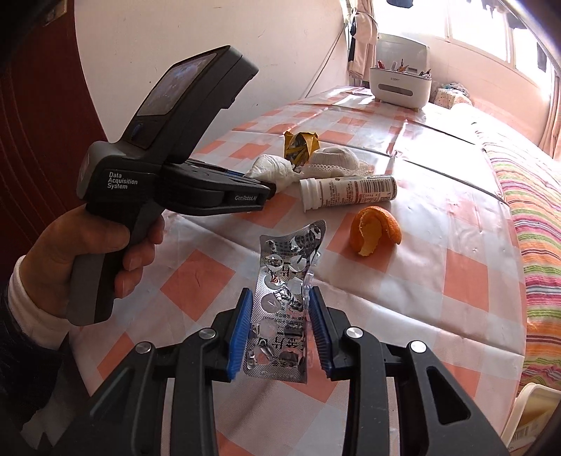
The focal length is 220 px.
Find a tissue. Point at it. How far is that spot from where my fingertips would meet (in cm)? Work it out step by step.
Where the fingertips would meet: pixel (282, 298), depth: about 12.9 cm
Tissue: pixel (271, 168), depth: about 21.5 cm
Ahead = object depth - fingertip depth = 21.5 - 12.9 = 8.6 cm
Right of the fingertips: about -1.0 cm
Down from the fingertips: about -10.9 cm
Distance = sqrt(ahead^2 + right^2 + down^2) = sqrt(8.6^2 + (-1.0)^2 + (-10.9)^2) = 13.9 cm
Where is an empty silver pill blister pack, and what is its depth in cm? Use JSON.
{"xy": [284, 298], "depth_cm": 12.3}
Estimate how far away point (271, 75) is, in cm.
67.2
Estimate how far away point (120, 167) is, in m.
0.071
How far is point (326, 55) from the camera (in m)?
0.868
